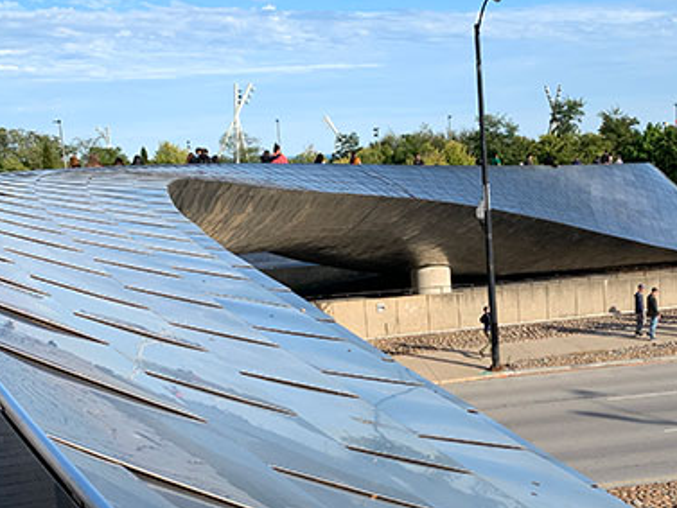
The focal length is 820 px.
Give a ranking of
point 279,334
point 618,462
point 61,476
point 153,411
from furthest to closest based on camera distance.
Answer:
point 618,462 > point 279,334 > point 153,411 > point 61,476

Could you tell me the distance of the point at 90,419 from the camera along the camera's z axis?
2400mm

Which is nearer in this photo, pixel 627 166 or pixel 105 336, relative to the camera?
pixel 105 336

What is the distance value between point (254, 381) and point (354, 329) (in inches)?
698

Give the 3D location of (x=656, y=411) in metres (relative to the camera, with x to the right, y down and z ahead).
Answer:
(5.02, 2.50, 12.71)

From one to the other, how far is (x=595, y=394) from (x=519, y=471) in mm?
11767

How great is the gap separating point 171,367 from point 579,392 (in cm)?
1237

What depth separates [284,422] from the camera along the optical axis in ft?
9.67

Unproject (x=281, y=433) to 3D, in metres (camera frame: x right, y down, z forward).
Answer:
(-0.19, 0.61, 2.83)

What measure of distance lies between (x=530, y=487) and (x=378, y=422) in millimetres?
630

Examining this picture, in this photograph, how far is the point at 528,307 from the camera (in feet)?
70.7

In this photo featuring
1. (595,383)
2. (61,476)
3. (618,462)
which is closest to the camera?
(61,476)

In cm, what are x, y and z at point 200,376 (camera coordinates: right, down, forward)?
(-54, 48, 324)

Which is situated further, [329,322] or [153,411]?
[329,322]

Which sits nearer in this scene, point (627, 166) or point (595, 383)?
point (595, 383)

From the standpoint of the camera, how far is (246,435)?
2734 mm

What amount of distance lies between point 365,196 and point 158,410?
54.3 ft

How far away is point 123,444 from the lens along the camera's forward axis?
7.47 feet

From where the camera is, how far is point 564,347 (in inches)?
728

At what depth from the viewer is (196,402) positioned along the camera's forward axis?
2.91 meters

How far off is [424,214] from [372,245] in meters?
2.19

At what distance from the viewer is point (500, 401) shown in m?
14.3

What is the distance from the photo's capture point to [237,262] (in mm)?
5734
